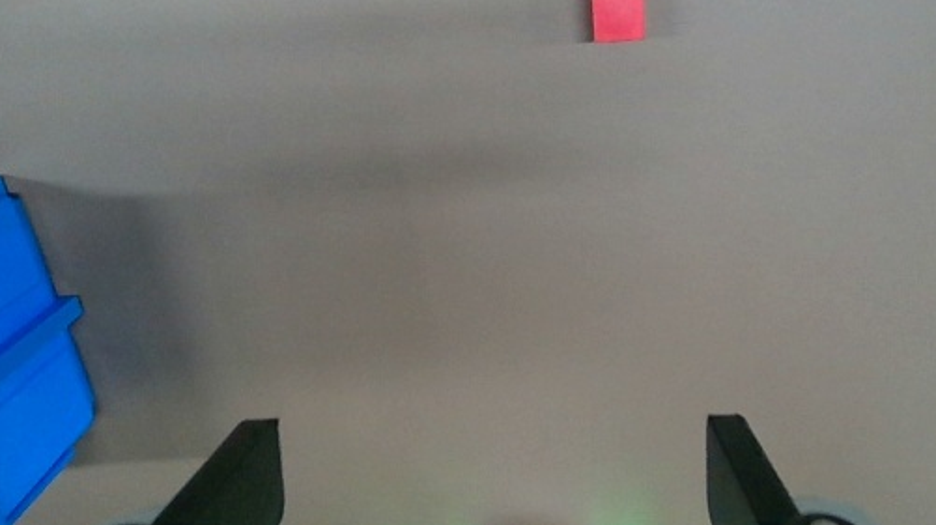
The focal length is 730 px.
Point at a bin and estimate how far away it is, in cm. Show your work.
Pixel: (6, 370)
Edge pixels: (17, 197), (17, 518)
Size in pixels = 518 - 197 = 321 px
Real size ≈ 25.0 cm
Distance = focal length * real size / size in pixels = 730 * 25.0 / 321 = 56.9 cm
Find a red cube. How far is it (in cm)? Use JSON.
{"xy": [617, 14], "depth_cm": 50.2}
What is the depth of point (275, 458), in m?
0.149
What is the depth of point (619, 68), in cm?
54.7
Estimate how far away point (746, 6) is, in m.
0.529
